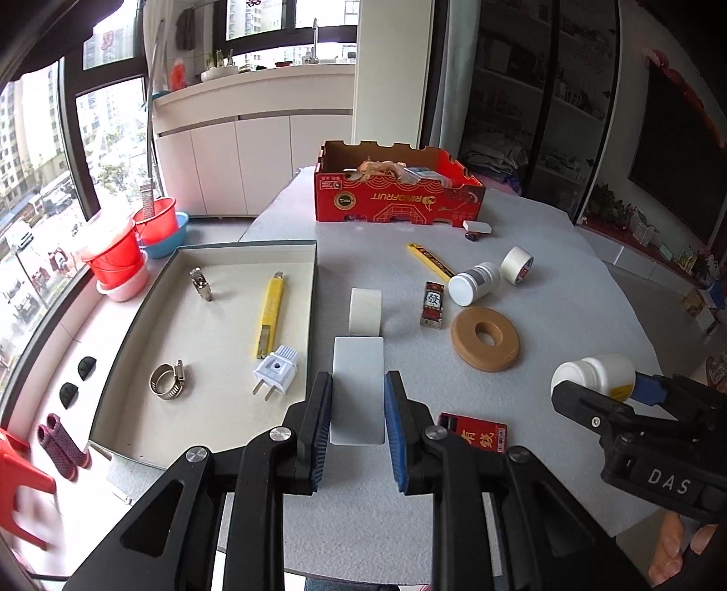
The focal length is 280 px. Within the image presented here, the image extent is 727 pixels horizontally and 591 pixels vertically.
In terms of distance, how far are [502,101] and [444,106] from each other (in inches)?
24.33

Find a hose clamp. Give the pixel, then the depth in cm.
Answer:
(167, 379), 23.1 cm

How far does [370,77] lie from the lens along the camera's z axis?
761 millimetres

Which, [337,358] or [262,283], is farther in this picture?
[262,283]

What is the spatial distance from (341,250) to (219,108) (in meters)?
1.234

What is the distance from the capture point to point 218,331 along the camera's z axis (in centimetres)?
27.9

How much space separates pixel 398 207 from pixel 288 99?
3.227ft

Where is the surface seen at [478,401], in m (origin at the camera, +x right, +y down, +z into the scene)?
(0.119, 0.089, 0.244)

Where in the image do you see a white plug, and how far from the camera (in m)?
(274, 375), 0.232 m

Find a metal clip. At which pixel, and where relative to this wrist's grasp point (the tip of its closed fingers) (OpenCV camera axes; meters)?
(199, 283), offset (-0.184, -0.066, 0.159)

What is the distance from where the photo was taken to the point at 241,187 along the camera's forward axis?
1287 mm

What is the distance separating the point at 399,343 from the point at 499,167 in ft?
3.670

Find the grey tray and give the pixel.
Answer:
(307,281)

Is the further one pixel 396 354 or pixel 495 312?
pixel 495 312

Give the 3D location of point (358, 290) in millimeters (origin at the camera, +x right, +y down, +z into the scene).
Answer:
(2, -19, 275)

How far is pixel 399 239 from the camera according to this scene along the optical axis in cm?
43.1

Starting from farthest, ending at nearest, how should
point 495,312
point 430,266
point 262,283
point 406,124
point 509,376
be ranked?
point 406,124 → point 430,266 → point 262,283 → point 495,312 → point 509,376

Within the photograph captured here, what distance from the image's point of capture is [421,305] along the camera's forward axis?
33.2cm

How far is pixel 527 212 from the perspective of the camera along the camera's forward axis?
22.20 inches

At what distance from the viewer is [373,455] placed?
208 mm

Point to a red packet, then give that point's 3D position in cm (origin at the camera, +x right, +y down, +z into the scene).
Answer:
(477,437), at (10.5, 11.0, 20.9)

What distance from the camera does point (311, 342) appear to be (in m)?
0.279

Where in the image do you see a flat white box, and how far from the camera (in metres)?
(358, 386), 0.117 metres
